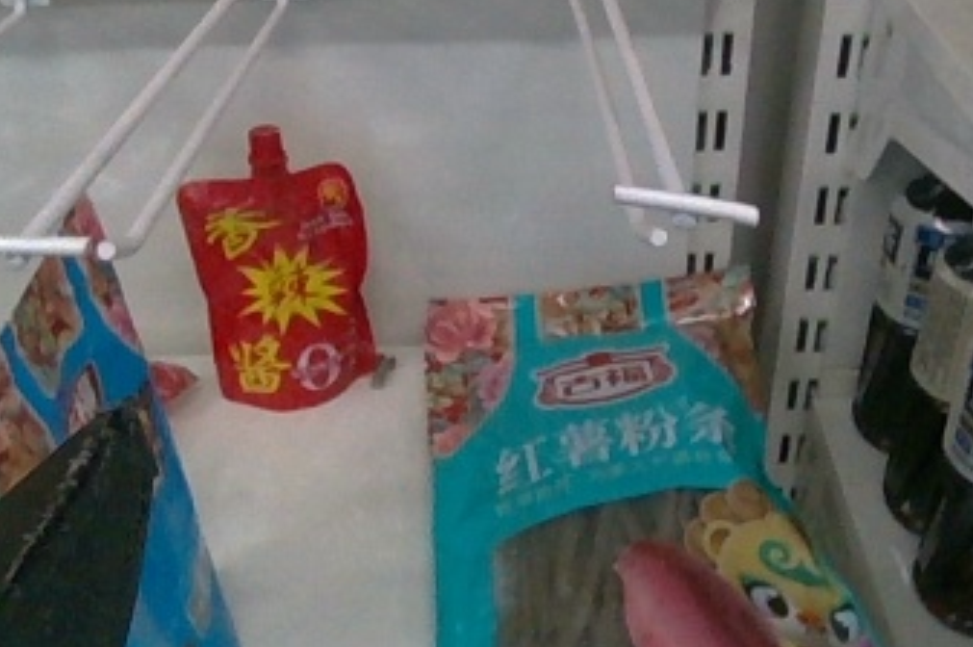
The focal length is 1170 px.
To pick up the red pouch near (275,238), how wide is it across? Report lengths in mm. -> 91mm
